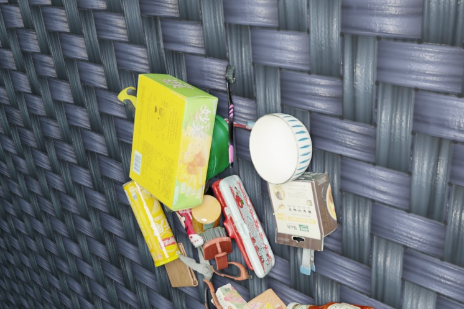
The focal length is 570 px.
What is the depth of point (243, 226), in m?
1.086
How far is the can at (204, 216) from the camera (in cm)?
116.7
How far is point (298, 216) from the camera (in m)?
0.974
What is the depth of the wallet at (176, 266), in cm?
143.8
